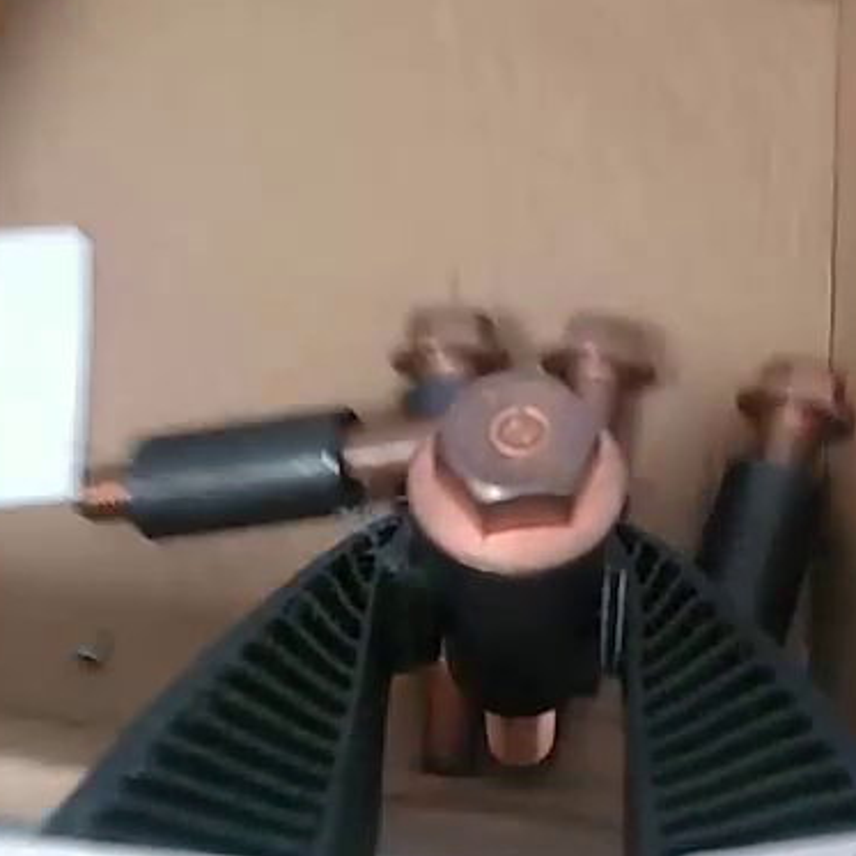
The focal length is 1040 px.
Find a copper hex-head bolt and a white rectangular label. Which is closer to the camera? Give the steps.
Copper hex-head bolt: pixel (517, 469), depth ≈ 11.1 cm
White rectangular label: pixel (21, 361), depth ≈ 20.8 cm
Depths: 11.1 < 20.8
Closer: copper hex-head bolt
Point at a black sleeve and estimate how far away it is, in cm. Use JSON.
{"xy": [510, 634], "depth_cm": 12.0}
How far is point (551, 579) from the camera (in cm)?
11.3
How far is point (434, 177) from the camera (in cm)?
23.6
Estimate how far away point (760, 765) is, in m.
0.089
